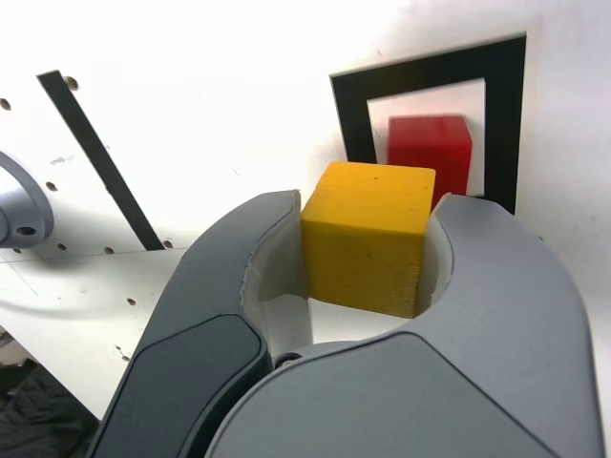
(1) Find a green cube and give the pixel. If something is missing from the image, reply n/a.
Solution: n/a
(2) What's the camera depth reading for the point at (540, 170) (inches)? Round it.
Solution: 8 inches
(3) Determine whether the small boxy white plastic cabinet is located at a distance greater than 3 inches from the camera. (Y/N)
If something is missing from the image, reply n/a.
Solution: n/a
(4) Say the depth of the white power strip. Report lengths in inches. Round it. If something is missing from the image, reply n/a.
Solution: n/a
